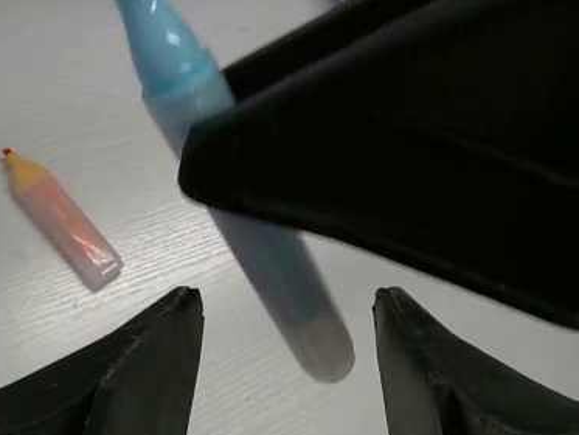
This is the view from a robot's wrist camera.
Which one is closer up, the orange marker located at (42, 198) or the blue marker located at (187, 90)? Should be the blue marker.
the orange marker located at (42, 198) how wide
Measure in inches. About 1.0 inches.
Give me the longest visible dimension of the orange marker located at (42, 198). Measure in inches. It's about 4.0 inches long.
